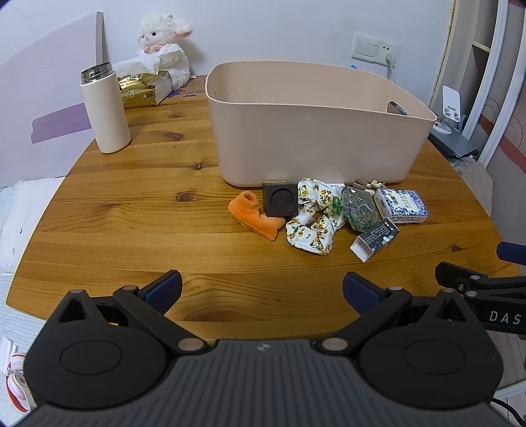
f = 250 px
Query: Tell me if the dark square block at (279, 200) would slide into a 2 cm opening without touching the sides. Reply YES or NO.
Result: NO
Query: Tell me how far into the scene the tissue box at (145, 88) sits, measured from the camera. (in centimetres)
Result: About 46.2 cm
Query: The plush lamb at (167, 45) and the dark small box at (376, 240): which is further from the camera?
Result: The plush lamb
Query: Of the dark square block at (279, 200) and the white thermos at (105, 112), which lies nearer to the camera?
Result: The dark square block
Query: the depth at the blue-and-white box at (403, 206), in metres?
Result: About 0.263 m
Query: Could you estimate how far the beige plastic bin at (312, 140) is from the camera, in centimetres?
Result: About 24.1 cm
